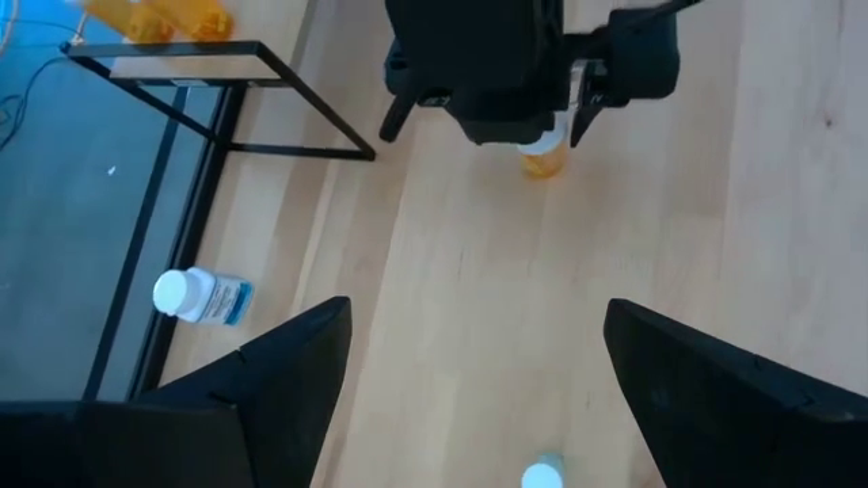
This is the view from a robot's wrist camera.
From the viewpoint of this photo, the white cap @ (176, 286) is 15.8 in away.
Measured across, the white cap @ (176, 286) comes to 1.6 in.
